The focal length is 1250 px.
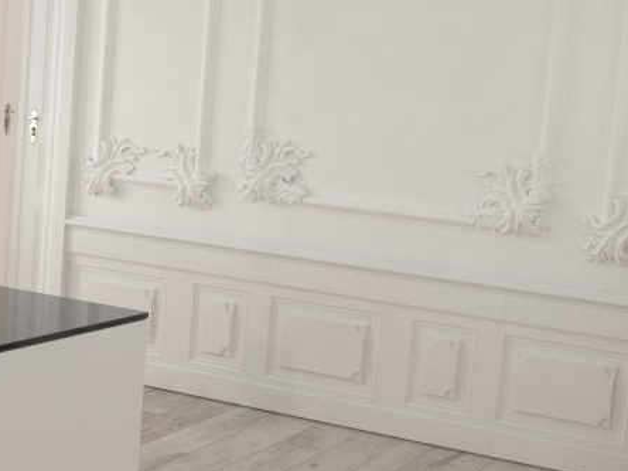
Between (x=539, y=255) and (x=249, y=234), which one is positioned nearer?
(x=539, y=255)

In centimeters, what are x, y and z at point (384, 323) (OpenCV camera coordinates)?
(32, 41, 576)

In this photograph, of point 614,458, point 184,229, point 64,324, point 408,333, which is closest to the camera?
point 64,324

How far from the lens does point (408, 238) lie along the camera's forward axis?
18.7 feet

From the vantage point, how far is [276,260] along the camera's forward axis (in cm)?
597

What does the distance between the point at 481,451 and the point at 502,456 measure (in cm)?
10

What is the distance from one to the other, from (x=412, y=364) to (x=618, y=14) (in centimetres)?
179

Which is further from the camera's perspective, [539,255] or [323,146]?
[323,146]

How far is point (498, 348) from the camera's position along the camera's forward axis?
5.53 m

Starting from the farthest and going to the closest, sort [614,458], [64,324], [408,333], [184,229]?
[184,229] > [408,333] > [614,458] > [64,324]

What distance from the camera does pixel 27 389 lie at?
3.12 m

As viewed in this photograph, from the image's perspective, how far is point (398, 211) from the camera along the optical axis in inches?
223

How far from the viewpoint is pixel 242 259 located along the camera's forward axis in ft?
19.8

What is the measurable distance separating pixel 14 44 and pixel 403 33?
10.9 feet

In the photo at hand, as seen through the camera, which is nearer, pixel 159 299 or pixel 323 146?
pixel 323 146

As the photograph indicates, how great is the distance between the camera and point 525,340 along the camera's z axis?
18.0 ft

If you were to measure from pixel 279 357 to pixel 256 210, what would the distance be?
715 millimetres

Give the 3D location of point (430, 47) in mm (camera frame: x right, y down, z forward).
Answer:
(521, -839, 5585)

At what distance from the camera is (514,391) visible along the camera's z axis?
18.1ft

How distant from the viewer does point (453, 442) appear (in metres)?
5.64

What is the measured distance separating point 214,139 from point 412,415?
5.38 feet

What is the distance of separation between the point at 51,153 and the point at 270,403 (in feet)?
5.76

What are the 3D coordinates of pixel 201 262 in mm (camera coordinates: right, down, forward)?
(-552, 133, 6146)
